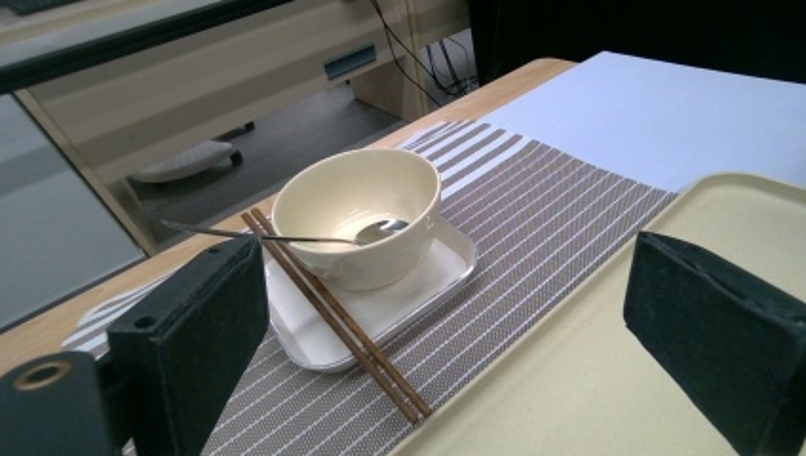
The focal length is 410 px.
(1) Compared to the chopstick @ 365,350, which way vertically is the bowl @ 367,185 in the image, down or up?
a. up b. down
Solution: a
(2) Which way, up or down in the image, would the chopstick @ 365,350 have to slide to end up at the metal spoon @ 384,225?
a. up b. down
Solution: a
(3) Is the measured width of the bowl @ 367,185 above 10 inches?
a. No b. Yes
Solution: a
